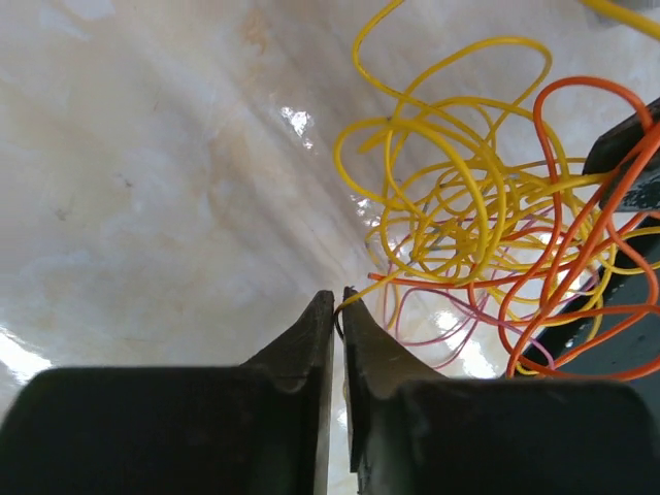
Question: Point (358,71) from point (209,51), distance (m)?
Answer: Somewhere around 0.059 m.

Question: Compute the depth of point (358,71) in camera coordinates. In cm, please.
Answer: Depth: 16.7 cm.

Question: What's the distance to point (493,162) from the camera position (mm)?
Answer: 128 mm or so.

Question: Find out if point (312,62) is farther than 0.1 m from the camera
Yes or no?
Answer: Yes

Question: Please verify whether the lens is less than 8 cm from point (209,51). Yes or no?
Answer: No

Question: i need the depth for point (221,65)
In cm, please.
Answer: I'd say 14.9 cm.

